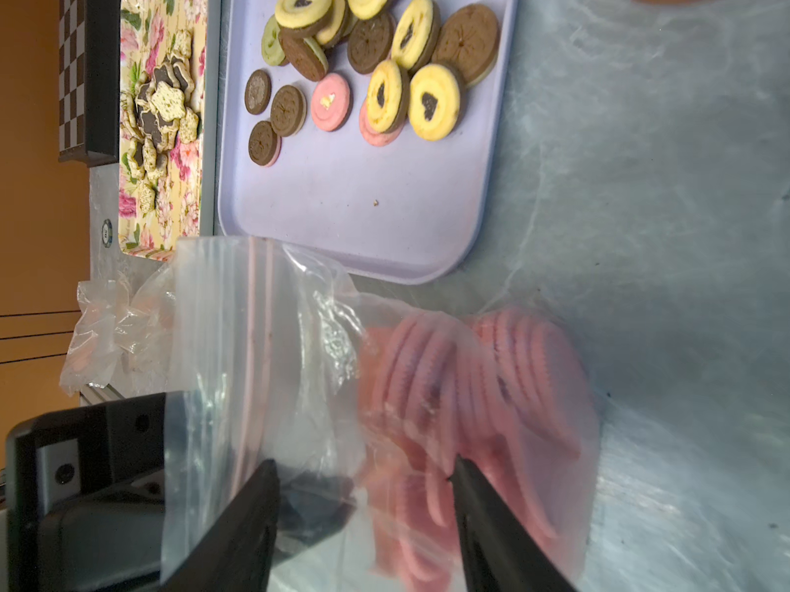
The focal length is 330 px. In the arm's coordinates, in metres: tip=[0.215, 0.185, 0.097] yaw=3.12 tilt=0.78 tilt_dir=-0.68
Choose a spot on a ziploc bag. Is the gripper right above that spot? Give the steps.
Ziploc bag: pixel (412, 379)
Going straight down, the gripper lands at: (478, 397)
Error right in the image ≈ 0.001 m
Error up in the image ≈ 0.022 m
Image right, in the arm's axes = (cos(yaw), sin(yaw)) = (cos(3.12), sin(3.12)) = (-1.000, 0.022)
Image up, in the arm's axes = (-sin(yaw), cos(yaw)) = (-0.022, -1.000)
Move = error right · image right + error up · image up = 0.001 · (-1.000, 0.022) + 0.022 · (-0.022, -1.000) = (-0.001, -0.022) m
Target = tip + move = (0.215, 0.185) + (-0.001, -0.022) = (0.214, 0.163) m
Distance to move = √((-0.001)² + (-0.022)²) = 0.022 m
Lined up (within 0.02 m)? 0.022 ≥ 0.02, so no
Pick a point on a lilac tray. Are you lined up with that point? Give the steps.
Lilac tray: pixel (385, 208)
Going straight down, the gripper lands at: (478, 397)
Error right in the image ≈ -0.054 m
Error up in the image ≈ 0.093 m
Image right, in the arm's axes = (cos(yaw), sin(yaw)) = (cos(3.12), sin(3.12)) = (-1.000, 0.022)
Image up, in the arm's axes = (-sin(yaw), cos(yaw)) = (-0.022, -1.000)
Move = error right · image right + error up · image up = -0.054 · (-1.000, 0.022) + 0.093 · (-0.022, -1.000) = (0.052, -0.094) m
Target = tip + move = (0.215, 0.185) + (0.052, -0.094) = (0.267, 0.091) m
Distance to move = √(0.052² + (-0.094)²) = 0.107 m
Lined up (within 0.02 m)? 0.107 ≥ 0.02, so no
